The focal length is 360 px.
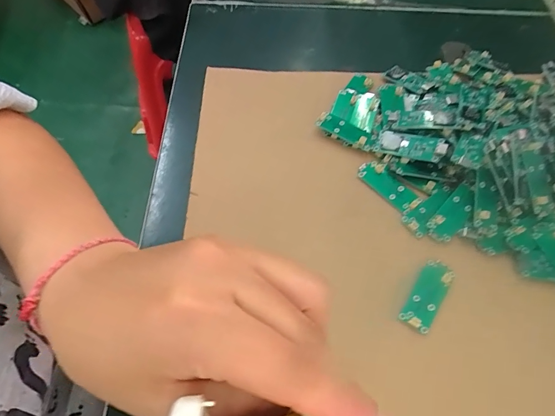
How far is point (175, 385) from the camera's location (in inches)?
4.67

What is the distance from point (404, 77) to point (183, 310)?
291 millimetres

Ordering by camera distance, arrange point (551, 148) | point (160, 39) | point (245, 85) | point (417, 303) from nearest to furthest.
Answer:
point (417, 303)
point (551, 148)
point (245, 85)
point (160, 39)

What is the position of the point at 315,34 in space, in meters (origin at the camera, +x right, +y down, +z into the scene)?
(0.043, -0.195, 0.409)

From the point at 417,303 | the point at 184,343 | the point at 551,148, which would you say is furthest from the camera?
the point at 551,148

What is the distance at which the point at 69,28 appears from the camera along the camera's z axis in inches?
58.81

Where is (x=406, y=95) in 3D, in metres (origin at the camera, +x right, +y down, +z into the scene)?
(0.107, -0.093, 0.300)

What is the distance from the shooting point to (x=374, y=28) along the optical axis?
1.304 ft

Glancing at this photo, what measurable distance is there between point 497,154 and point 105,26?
1.594m

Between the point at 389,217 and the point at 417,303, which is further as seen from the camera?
the point at 389,217

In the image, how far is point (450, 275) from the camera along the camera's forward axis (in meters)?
0.237

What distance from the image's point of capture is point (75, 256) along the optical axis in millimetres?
160

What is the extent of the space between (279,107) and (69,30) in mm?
1574

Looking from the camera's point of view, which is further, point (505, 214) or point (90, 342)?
point (505, 214)

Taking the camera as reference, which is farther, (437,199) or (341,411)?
(437,199)

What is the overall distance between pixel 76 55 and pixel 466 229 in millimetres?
1727

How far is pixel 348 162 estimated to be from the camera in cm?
28.8

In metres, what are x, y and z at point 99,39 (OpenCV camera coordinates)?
(-0.718, -0.680, 1.469)

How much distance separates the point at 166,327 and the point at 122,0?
84.5 centimetres

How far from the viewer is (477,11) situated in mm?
398

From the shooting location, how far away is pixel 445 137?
26.7cm

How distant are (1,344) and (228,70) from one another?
0.861 feet

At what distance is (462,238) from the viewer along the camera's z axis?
25.2cm
